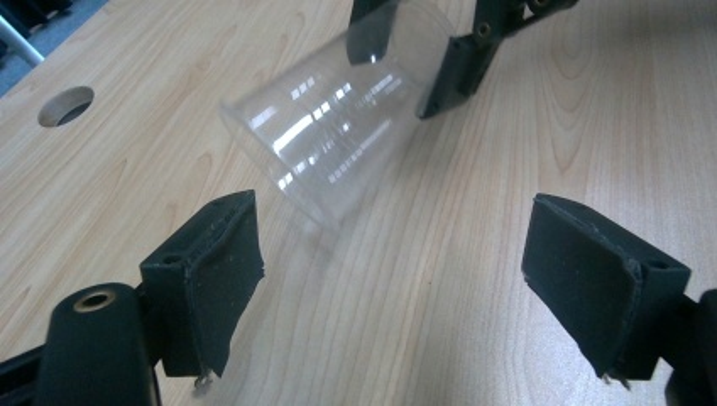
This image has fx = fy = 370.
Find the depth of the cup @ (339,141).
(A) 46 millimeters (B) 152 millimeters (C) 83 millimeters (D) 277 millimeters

B

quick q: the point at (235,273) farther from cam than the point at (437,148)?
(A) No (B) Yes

A

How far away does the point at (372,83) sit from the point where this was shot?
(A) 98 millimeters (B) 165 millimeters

B

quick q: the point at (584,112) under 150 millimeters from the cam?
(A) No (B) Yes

A

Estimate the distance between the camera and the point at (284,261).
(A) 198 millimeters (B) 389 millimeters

A

